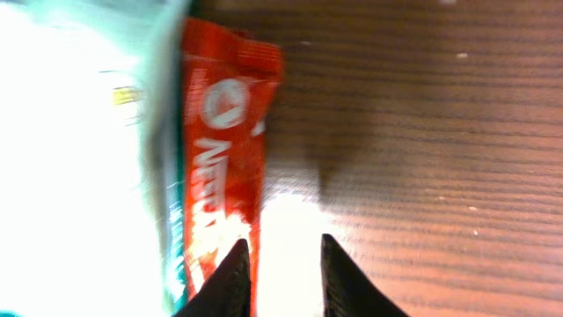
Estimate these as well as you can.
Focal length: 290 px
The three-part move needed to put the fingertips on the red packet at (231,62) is one centimetre to the left, six centimetres up and one centimetre forward.
